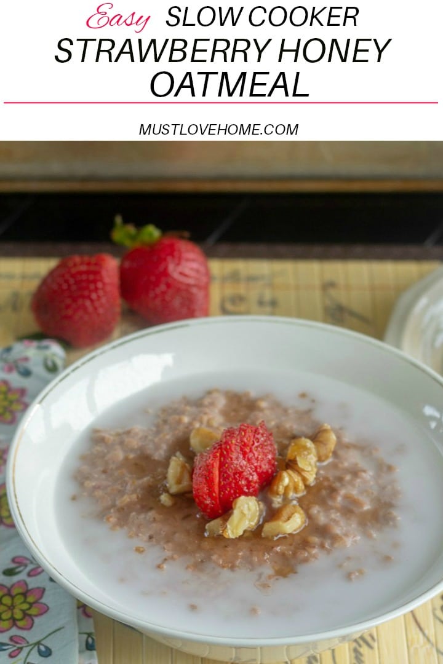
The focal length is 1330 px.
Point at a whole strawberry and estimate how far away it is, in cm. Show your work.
Pixel: (161, 275)
Edges: (116, 219), (199, 316)
Apparent size = √((199 - 116)² + (316 - 219)²) = 128 px
True size ≈ 6.4 cm
Distance from the camera = focal length × true size / apparent size = 1330 × 6.4 / 128 = 66.5 cm
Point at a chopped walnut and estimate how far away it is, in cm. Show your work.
Pixel: (237, 519)
Edges: (208, 534), (261, 503)
Apparent size = √((261 - 208)² + (534 - 503)²) = 61 px
True size ≈ 2.3 cm
Distance from the camera = focal length × true size / apparent size = 1330 × 2.3 / 61 = 50.1 cm
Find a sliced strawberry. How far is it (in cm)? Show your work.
Pixel: (234, 468)
Edges: (198, 506), (268, 431)
Apparent size = √((268 - 198)² + (506 - 431)²) = 103 px
True size ≈ 3.8 cm
Distance from the camera = focal length × true size / apparent size = 1330 × 3.8 / 103 = 49.1 cm
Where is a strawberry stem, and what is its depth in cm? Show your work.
Pixel: (133, 233)
Edges: (111, 231), (160, 237)
Apparent size = √((160 - 111)² + (237 - 231)²) = 49 px
True size ≈ 2.6 cm
Distance from the camera = focal length × true size / apparent size = 1330 × 2.6 / 49 = 70.6 cm
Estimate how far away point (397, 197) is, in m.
0.88
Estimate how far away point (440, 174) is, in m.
0.90
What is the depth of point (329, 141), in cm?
87.2
